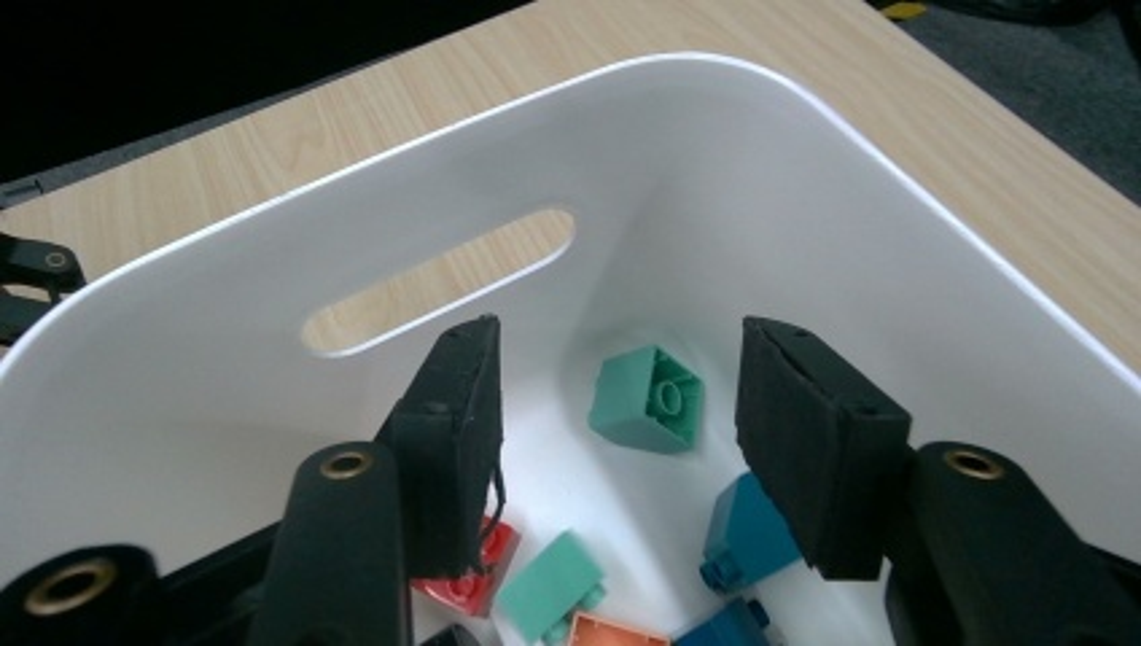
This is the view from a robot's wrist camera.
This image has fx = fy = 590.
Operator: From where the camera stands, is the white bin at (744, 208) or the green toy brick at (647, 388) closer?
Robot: The white bin
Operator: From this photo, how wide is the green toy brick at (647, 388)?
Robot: About 0.043 metres
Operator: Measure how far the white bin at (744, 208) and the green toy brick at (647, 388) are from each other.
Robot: About 0.081 metres
